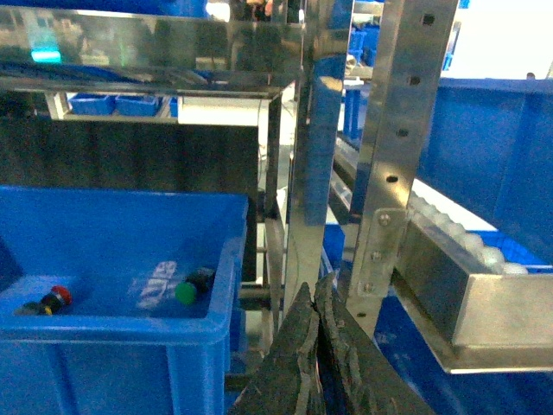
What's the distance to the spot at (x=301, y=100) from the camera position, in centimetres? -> About 29.5 cm.
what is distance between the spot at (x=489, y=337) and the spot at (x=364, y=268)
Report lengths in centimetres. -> About 14.8 cm.
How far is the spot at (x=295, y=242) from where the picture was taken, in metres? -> About 0.365 m.
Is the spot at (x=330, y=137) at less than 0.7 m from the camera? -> Yes.
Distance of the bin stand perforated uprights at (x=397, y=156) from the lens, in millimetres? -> About 343 mm.
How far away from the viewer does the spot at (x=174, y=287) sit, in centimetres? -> About 57.8 cm.
